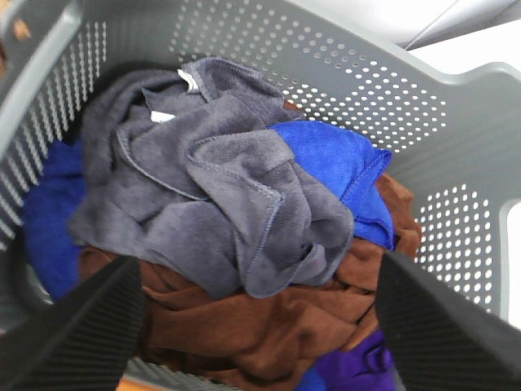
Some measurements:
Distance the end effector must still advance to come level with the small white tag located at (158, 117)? 21.3 centimetres
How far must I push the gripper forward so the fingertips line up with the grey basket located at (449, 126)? 25.3 centimetres
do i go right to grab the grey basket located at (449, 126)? Yes
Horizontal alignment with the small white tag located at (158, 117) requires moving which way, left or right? Left
